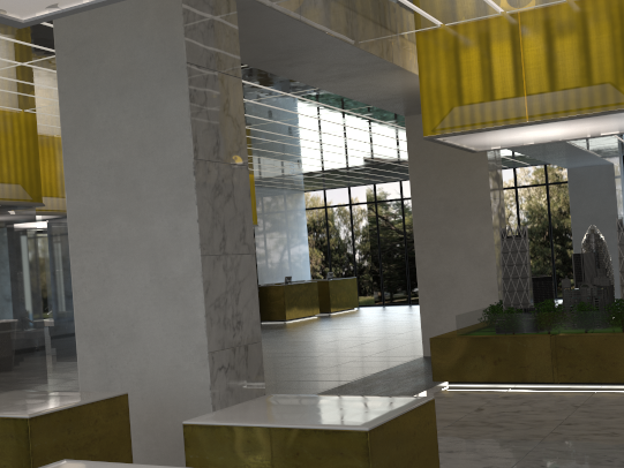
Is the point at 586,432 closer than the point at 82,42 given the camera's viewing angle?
No

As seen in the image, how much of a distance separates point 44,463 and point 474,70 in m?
11.7

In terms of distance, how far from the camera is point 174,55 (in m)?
10.4

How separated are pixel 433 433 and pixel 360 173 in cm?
3661

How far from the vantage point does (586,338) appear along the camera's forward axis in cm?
1717

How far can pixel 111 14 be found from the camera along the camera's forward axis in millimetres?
10660

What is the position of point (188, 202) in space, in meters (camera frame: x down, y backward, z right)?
(-0.33, -10.34, -1.23)

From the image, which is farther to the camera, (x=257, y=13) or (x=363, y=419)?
(x=257, y=13)

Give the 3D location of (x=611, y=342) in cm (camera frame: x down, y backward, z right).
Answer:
(168, -1706, 430)

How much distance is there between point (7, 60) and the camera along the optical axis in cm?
1572

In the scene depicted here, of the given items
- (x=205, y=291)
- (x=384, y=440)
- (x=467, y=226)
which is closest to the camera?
(x=384, y=440)

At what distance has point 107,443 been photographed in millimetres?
8428

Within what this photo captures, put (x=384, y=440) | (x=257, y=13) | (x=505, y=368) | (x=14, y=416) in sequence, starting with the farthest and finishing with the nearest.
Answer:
1. (x=505, y=368)
2. (x=257, y=13)
3. (x=14, y=416)
4. (x=384, y=440)

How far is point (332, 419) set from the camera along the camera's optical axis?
6.90m

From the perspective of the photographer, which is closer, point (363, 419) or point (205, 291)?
point (363, 419)

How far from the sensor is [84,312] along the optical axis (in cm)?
1078

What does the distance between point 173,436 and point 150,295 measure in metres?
1.50

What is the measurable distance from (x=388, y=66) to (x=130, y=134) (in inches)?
303

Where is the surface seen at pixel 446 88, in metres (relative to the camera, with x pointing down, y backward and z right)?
(-2.35, -17.54, 2.05)

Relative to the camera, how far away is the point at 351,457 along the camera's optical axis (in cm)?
652

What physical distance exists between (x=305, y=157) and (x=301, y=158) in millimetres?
196

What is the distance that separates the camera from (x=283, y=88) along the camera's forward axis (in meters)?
21.4

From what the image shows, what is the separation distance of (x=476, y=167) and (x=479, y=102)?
19.9 ft
